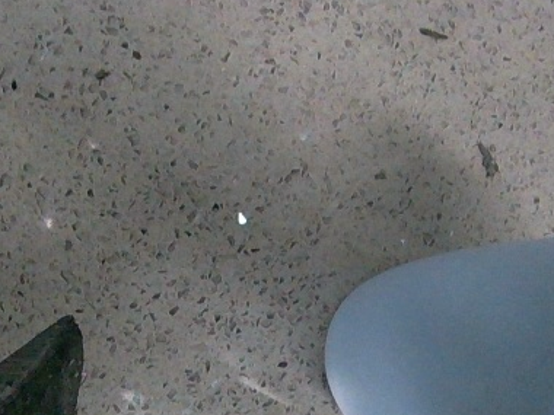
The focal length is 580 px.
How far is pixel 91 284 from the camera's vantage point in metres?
0.158

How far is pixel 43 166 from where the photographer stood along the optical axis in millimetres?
157

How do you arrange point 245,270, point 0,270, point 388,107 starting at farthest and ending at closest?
point 388,107
point 245,270
point 0,270

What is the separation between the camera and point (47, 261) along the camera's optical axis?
0.508ft

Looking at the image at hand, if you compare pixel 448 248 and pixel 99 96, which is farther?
pixel 448 248

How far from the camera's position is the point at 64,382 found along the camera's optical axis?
89 mm

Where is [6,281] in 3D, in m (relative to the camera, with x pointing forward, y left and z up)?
(0.151, 0.071, -0.020)

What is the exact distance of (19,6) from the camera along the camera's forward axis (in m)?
0.159

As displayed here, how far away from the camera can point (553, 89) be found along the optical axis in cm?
22.5

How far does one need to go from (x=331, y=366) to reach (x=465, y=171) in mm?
87

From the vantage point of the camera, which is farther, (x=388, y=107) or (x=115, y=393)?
(x=388, y=107)

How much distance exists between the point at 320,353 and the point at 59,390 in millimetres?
107

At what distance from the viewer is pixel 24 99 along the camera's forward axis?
6.17 inches

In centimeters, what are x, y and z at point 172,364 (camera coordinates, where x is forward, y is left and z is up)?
(16.4, 3.0, -4.5)

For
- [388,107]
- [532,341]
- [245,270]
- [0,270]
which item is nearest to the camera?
[532,341]

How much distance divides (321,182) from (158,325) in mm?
67

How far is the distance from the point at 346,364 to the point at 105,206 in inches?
3.13

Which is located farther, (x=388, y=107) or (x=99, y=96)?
(x=388, y=107)

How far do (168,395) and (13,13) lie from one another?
114 mm

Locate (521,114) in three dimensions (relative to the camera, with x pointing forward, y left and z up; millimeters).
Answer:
(218, -91, 34)

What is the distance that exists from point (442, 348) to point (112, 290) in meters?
0.091

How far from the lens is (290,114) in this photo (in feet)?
0.606

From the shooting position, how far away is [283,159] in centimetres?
18.2
